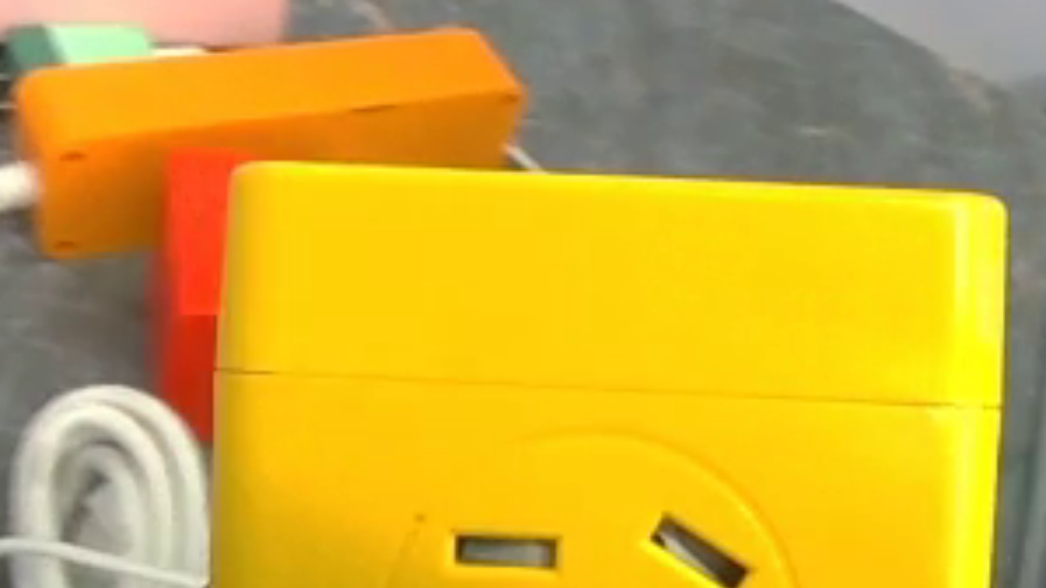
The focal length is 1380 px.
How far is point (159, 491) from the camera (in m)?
0.33
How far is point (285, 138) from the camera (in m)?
0.42
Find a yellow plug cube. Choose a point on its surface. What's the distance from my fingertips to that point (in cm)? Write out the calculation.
Where the fingertips would meet: pixel (595, 576), depth ≈ 14.9 cm
Yellow plug cube: pixel (599, 575), depth ≈ 10.0 cm
Forward = object depth − fingertip depth = 10.0 − 14.9 = -4.9 cm
Right of the fingertips ≈ 0.1 cm
Down from the fingertips ≈ -0.6 cm
Distance = √(forward² + right² + down²) = √((-4.9)² + 0.1² + (-0.6)²) = 4.9 cm
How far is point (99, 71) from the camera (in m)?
0.40
